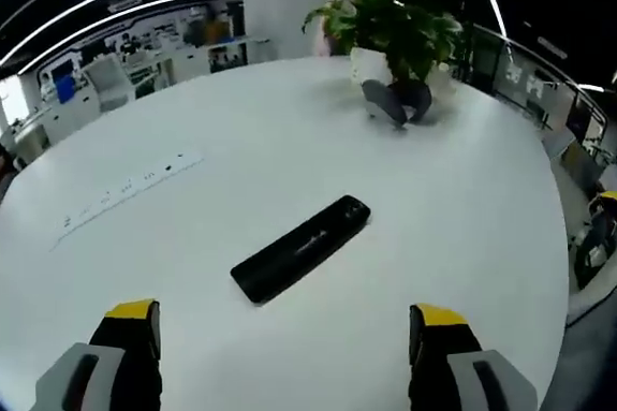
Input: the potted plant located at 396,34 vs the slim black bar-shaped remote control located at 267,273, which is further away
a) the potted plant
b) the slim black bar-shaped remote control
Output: a
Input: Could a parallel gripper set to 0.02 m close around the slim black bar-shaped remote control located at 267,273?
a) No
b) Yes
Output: a
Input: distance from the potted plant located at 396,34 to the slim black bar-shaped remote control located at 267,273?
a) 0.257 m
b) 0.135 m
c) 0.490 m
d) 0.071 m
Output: c
